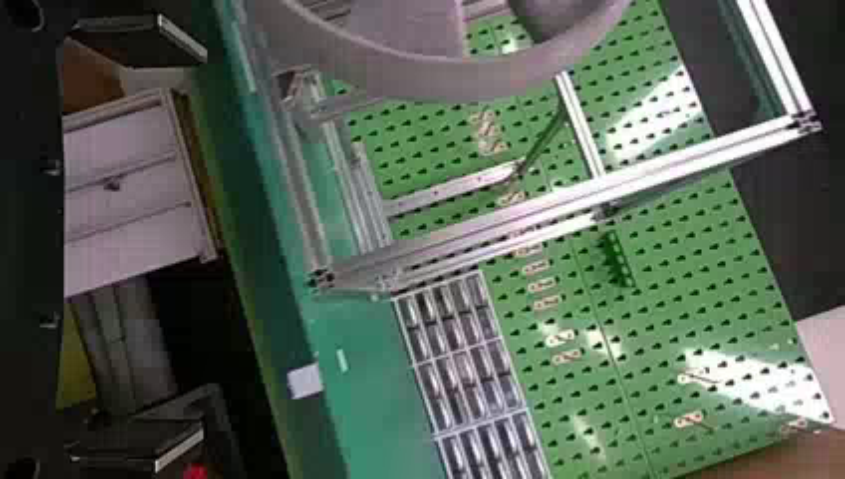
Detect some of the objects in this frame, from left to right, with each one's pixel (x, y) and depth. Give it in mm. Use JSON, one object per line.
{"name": "white drawer cabinet", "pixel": [134, 206], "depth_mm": 847}
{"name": "aluminum profile frame", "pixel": [285, 138], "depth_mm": 361}
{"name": "aluminum profile frame", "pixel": [365, 206], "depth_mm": 1166}
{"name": "aluminum profile frame", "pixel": [397, 266], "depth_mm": 348}
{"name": "white paper label", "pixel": [539, 266], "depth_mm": 1177}
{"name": "white paper label", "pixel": [545, 284], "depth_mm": 1171}
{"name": "white paper label", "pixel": [551, 302], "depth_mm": 1166}
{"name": "white paper label", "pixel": [557, 340], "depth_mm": 1154}
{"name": "white paper label", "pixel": [564, 358], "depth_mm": 1149}
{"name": "green perforated board", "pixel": [660, 338], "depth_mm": 1153}
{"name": "white paper label", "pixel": [694, 418], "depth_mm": 1129}

